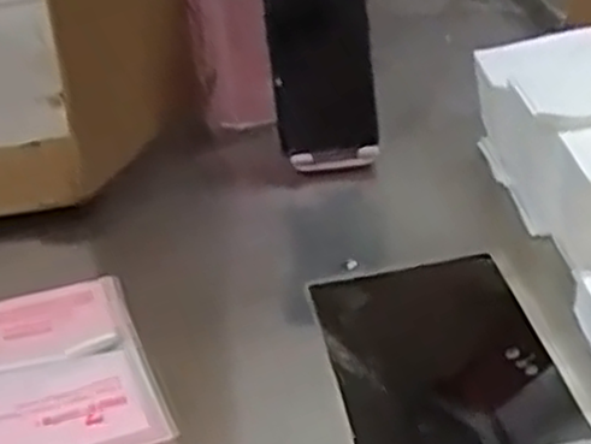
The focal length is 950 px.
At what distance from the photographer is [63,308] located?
0.590m

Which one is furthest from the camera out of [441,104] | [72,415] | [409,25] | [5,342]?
[409,25]

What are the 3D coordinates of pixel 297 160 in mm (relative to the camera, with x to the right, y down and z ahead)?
(2, -47, 723)

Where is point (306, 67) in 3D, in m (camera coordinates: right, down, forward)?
(0.009, -0.124, 0.767)

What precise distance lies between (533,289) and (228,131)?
0.319 meters

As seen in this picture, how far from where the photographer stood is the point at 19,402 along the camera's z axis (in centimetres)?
51.8

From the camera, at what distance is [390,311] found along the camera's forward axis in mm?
657

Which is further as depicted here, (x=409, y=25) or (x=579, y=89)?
(x=409, y=25)

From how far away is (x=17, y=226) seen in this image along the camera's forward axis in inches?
27.42

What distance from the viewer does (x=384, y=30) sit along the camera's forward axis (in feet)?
3.304

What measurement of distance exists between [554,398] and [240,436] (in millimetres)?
239

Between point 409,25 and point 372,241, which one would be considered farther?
point 409,25

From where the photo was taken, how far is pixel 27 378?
536mm

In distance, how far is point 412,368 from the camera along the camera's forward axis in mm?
692

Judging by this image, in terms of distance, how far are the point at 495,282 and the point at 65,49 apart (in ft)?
1.036

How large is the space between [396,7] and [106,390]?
2.123 feet

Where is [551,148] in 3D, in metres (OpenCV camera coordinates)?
(0.162, -0.046, 0.594)

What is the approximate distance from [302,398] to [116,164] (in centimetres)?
23.7

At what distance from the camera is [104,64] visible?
60.7 centimetres

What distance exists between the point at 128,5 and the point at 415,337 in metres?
0.307

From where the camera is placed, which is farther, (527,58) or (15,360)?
(527,58)

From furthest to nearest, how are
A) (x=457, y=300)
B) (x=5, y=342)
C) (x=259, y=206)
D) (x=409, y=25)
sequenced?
(x=409, y=25) → (x=259, y=206) → (x=457, y=300) → (x=5, y=342)

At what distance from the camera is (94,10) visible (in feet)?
1.701
